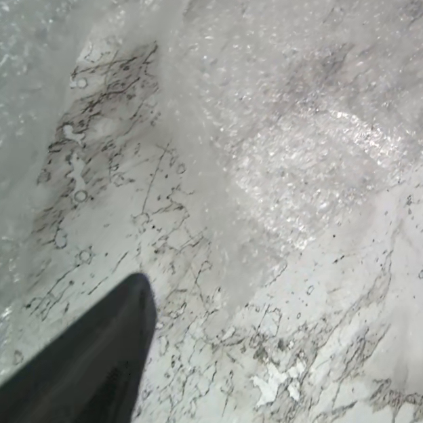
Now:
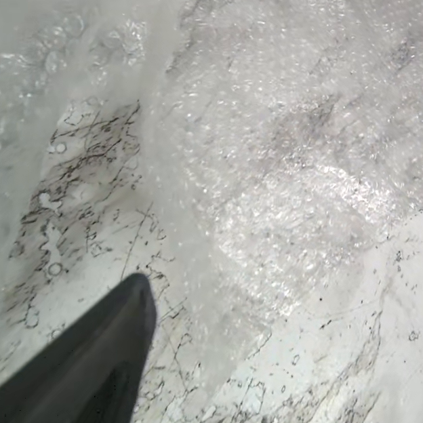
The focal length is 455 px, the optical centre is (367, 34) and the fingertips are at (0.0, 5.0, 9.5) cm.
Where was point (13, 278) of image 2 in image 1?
[41, 202]
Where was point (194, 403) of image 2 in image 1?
[214, 323]
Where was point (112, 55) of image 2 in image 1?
out of view
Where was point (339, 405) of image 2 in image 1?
[352, 333]
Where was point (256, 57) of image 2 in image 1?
[270, 4]
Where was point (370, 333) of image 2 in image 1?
[381, 269]
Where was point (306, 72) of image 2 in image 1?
[319, 20]
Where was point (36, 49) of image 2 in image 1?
out of view
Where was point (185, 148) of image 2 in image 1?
[201, 88]
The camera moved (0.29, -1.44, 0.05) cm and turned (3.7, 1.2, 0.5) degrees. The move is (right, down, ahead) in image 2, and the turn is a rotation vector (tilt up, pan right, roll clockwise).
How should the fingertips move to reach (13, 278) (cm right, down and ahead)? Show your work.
Match in image 1: (41, 202)
Lens distortion: small, but non-square pixels can throw off triangulation
Depth by eye ≈ 20.2 cm
Right of the camera ≈ -15.8 cm
Down from the camera ≈ 10.2 cm
Offset = (right, down, depth) - fingertips = (-15.8, 10.2, 20.2) - (0.0, 5.0, 9.5) = (-15.8, 5.2, 10.7) cm
Is that point where the fingertips would close? no
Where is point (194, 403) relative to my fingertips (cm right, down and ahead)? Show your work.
Match in image 1: (214, 323)
Lens distortion: small, but non-square pixels can throw off triangulation
Depth by eye ≈ 21.9 cm
Right of the camera ≈ -8.4 cm
Down from the camera ≈ 16.6 cm
Offset = (right, down, depth) - fingertips = (-8.4, 16.6, 21.9) - (0.0, 5.0, 9.5) = (-8.4, 11.6, 12.4) cm
Is that point where the fingertips would close? no
